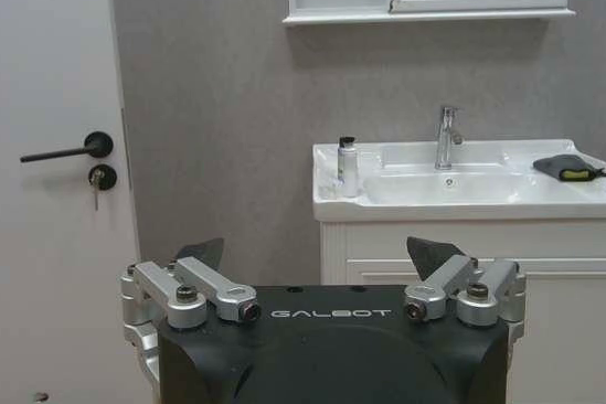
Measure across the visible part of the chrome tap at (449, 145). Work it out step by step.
Actual span ~ 18.7 cm
Opposite edges: (448, 169), (452, 106)
Apparent span = sqrt((452 - 448)**2 + (169 - 106)**2) = 63 px
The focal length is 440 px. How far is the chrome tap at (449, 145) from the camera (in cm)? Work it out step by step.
Depth = focal length * actual span / apparent span = 440 * 18.7 / 63 = 130.6 cm
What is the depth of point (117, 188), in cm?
88.7
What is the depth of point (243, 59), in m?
1.30
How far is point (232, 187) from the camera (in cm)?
138.0
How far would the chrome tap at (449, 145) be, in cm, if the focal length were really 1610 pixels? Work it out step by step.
Depth = focal length * actual span / apparent span = 1610 * 18.7 / 63 = 477.9 cm
